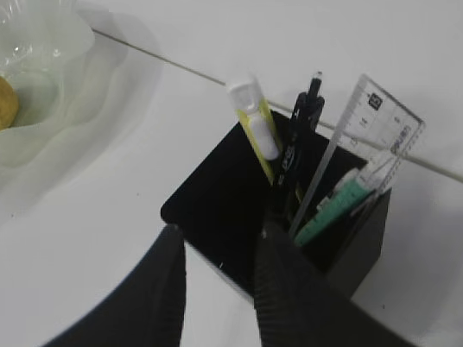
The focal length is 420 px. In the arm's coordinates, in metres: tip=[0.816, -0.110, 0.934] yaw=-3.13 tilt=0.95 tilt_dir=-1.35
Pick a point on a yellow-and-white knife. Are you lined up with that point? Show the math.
Yellow-and-white knife: at (255, 133)
Going straight down, the gripper lands at: (252, 273)
Offset right in the image ≈ 0.005 m
Offset up in the image ≈ 0.064 m
Image right, in the arm's axes = (cos(yaw), sin(yaw)) = (cos(-3.13), sin(-3.13)) = (-1.000, -0.012)
Image up, in the arm's axes = (-sin(yaw), cos(yaw)) = (0.012, -1.000)
Move = offset right · image right + offset up · image up = 0.005 · (-1.000, -0.012) + 0.064 · (0.012, -1.000) = (-0.004, -0.064) m
New position = tip + move = (0.816, -0.110) + (-0.004, -0.064) = (0.812, -0.174) m
Length of the move = √((-0.004)² + (-0.064)²) = 0.064 m
Lined up (within 0.02 m)? 0.064 ≥ 0.02, so no
